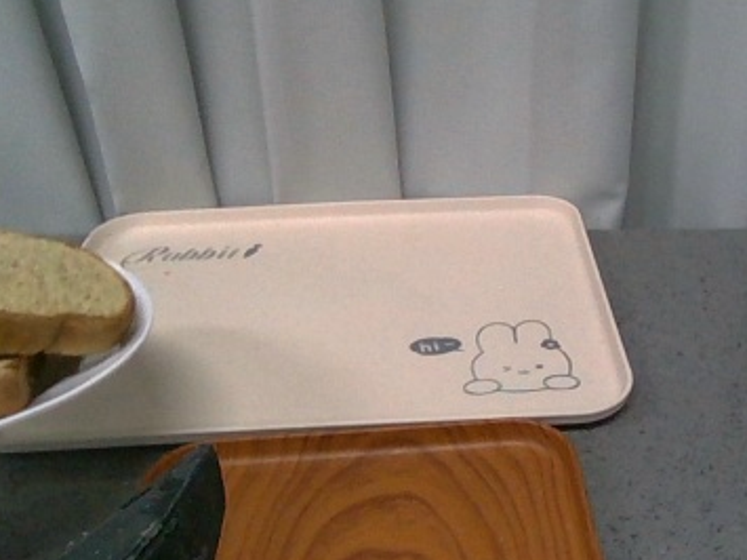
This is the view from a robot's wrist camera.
Looking down the gripper's axis, how far ahead of the tips is the plate at pixel column 95, row 367? Measure in meters. No need to be exact. Answer: 0.22 m
Would you need to slide right to line up with the plate at pixel column 95, row 367? Answer: No
